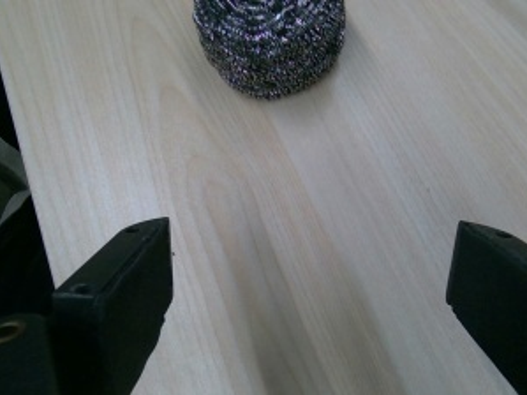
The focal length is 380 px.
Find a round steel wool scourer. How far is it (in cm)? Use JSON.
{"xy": [272, 39], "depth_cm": 13.3}
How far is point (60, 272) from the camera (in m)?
0.15
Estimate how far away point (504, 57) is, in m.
0.17
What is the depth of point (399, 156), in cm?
15.8
